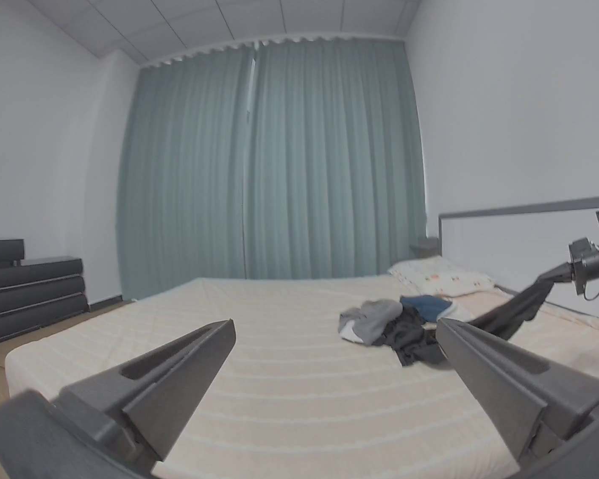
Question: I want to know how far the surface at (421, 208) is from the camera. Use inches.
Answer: 72.6 in.

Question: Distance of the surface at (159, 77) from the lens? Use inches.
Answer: 81.7 in.

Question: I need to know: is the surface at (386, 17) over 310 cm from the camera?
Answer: No.

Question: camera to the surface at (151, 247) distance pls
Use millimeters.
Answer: 2163 mm.

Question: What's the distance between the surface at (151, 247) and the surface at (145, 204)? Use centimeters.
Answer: 45.4 cm.

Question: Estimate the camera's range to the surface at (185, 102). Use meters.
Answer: 2.041 m.

